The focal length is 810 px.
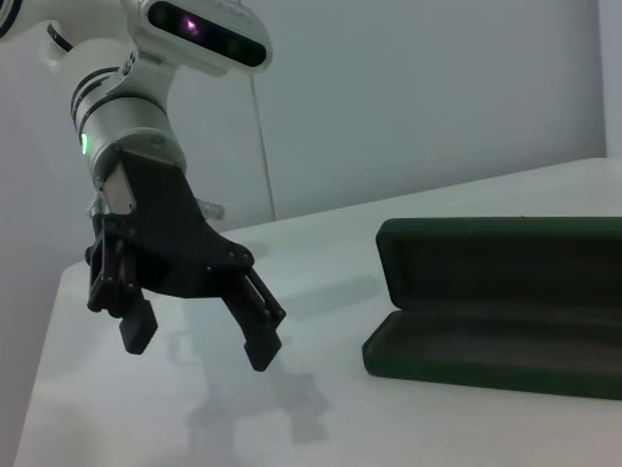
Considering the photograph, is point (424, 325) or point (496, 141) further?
point (496, 141)

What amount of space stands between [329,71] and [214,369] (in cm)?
41.0

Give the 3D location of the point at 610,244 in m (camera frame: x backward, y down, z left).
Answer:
(-0.474, 0.006, -0.173)

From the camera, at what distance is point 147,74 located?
0.529 meters

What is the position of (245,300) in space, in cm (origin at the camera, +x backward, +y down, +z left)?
(-45.4, 3.8, 3.7)

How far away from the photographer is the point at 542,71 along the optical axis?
916 millimetres

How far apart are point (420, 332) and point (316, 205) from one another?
0.383m

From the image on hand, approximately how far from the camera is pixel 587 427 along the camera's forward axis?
443mm

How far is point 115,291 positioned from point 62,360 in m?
0.225

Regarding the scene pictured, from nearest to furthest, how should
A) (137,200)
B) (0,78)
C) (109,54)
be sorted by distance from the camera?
(137,200)
(109,54)
(0,78)

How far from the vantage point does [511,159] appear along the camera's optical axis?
94.4 centimetres

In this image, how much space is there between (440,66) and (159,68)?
43.4 centimetres

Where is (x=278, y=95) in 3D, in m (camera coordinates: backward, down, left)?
(-0.851, -0.146, 0.034)

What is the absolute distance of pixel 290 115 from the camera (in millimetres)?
862

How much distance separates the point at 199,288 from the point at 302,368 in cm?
12.5

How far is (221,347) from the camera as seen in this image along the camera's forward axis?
1.931 ft

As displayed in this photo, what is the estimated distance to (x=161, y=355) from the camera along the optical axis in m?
0.588

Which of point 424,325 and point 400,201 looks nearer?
point 424,325

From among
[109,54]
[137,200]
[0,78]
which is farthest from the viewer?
[0,78]

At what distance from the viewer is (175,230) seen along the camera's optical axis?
448 mm

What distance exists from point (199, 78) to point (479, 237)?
417mm

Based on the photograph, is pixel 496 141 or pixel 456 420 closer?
pixel 456 420

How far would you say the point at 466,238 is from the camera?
51.5 cm
